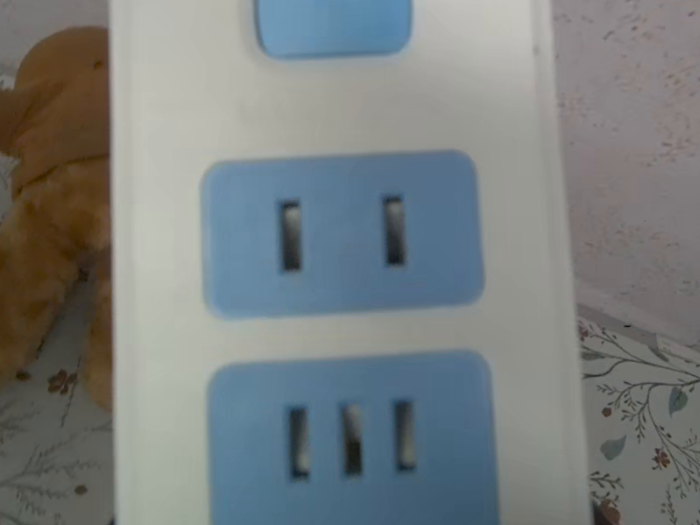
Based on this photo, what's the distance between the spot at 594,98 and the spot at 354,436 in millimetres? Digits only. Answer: 454
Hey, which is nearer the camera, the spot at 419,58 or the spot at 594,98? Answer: spot at 419,58
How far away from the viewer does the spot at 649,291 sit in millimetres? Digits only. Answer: 571
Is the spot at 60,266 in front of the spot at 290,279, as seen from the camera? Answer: No
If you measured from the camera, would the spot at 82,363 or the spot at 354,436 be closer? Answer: spot at 354,436
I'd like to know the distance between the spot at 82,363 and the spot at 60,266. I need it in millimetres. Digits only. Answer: 70
